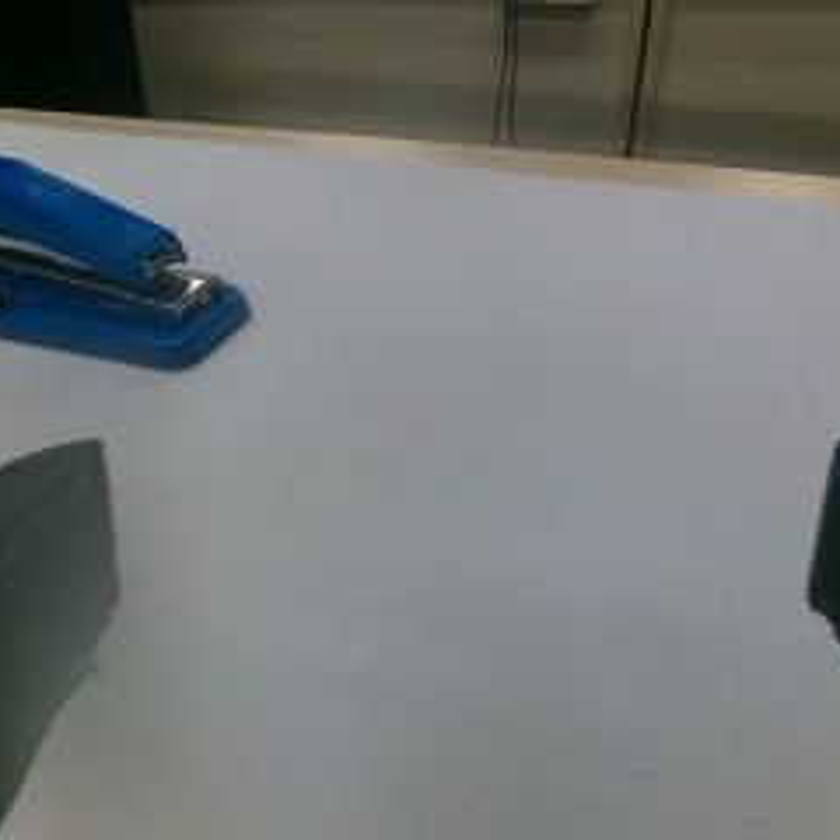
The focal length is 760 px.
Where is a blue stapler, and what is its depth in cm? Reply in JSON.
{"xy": [68, 278], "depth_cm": 28.2}
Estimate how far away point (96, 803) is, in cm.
14.9
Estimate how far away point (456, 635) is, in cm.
17.6
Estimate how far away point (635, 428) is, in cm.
23.1
